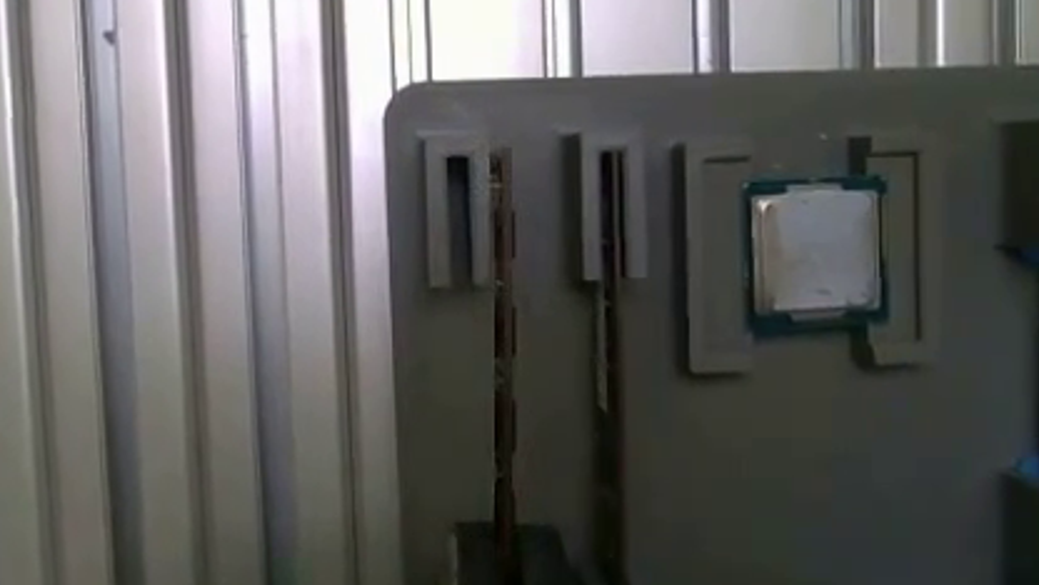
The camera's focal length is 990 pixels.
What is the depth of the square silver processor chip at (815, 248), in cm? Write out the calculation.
Actual span ≈ 3.3 cm
Edge pixels: (814, 183), (818, 318)
Apparent span = √((818 - 814)² + (318 - 183)²) = 135 px
Depth = focal length × actual span / apparent span = 990 × 3.3 / 135 = 24.2 cm
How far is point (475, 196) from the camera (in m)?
0.24
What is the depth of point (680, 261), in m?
0.25
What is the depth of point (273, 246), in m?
0.26
